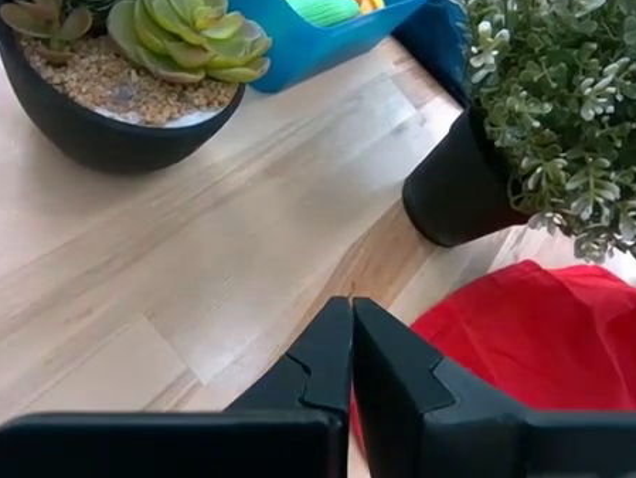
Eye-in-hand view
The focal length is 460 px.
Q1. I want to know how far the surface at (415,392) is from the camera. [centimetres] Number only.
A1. 6.3

